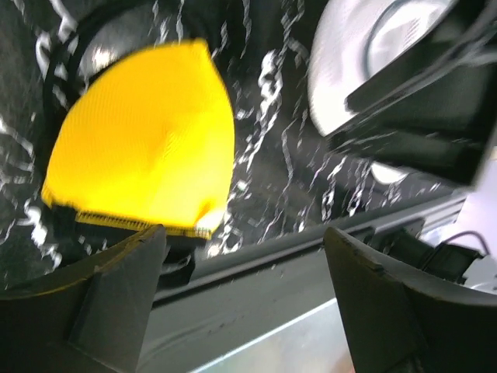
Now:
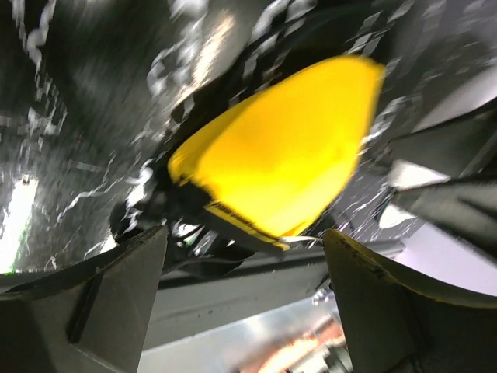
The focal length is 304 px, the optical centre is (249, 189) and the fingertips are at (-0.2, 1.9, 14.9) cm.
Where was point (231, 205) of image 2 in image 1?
[101, 210]
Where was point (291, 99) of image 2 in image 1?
[106, 99]
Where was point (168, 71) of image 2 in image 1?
out of view
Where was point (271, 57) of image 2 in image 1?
[74, 77]
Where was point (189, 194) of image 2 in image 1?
[61, 215]
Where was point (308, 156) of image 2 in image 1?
[145, 140]
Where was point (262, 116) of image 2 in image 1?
[82, 124]
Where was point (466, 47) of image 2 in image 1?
out of view
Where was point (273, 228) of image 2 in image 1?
[172, 217]
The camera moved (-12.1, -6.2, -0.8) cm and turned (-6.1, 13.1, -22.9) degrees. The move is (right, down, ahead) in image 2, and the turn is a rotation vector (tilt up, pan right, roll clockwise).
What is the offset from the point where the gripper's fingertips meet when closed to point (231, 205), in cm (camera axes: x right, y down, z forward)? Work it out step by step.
Match in image 1: (101, 210)
Lens distortion: small
With the camera's turn undone = (101, 210) rotated by (6.1, -13.1, 22.9) degrees = (13, 95)
Shift in x = 13 - 231 = -218 px
Pixels from centre = 13 - 249 = -236 px
Depth = (focal length * move right - pixels from centre * move ahead) / shift = (304 * (-12.1) - (-236) * (-0.8)) / (-218) = (-3678.4 - 188.8) / (-218) = -3867.2 / (-218) = 17.7 cm
Right of the camera = (x - centre x) * depth / focal length = (231 - 249) * 17.7 / 304 = -1.0 cm
Down from the camera = (y - centre y) * depth / focal length = (205 - 189) * 17.7 / 304 = 0.9 cm
From the fingertips = (right, down, depth) - fingertips = (-1.0, 0.9, 17.7) - (-0.2, 1.9, 14.9) = (-0.8, -1.0, 2.8) cm
If I closed now, would that point be between the fingertips? no
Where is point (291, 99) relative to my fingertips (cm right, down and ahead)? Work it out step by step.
Match in image 1: (106, 99)
Lens distortion: small
With the camera's turn undone = (106, 99) rotated by (6.1, -13.1, 22.9) degrees = (66, -26)
Shift in x = 66 - 291 = -225 px
Pixels from centre = 66 - 249 = -183 px
Depth = (focal length * move right - pixels from centre * move ahead) / shift = (304 * (-12.1) - (-183) * (-0.8)) / (-225) = (-3678.4 - 146.4) / (-225) = -3824.8 / (-225) = 17.0 cm
Right of the camera = (x - centre x) * depth / focal length = (291 - 249) * 17.0 / 304 = 2.3 cm
Down from the camera = (y - centre y) * depth / focal length = (99 - 189) * 17.0 / 304 = -5.0 cm
From the fingertips = (right, down, depth) - fingertips = (2.3, -5.0, 17.0) - (-0.2, 1.9, 14.9) = (2.5, -6.9, 2.1) cm
If I closed now, would that point be between the fingertips? no
